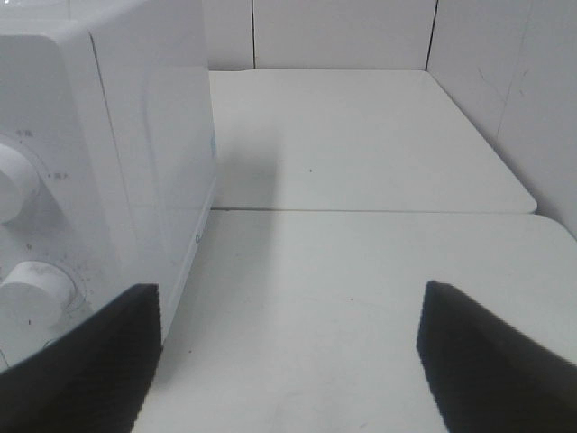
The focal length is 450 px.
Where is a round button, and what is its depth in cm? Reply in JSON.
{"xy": [37, 292], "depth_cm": 24.7}
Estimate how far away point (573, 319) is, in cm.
39.9
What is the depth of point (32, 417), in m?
0.063
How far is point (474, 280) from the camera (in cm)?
43.9
